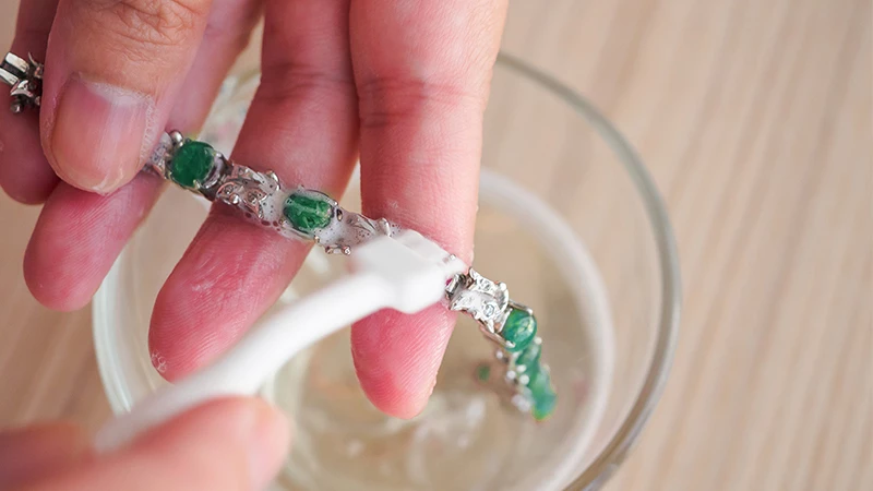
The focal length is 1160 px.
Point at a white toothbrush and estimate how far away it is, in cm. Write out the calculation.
Pixel: (305, 325)
Edge pixels: (95, 446), (442, 250)
Size in pixels = sqrt((442 - 95)**2 + (446 - 250)**2) = 399 px
True size ~ 5.6 cm
Depth = focal length * true size / size in pixels = 1160 * 5.6 / 399 = 16.3 cm
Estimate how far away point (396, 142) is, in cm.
20.7
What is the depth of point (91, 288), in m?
0.21
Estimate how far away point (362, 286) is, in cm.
17.1
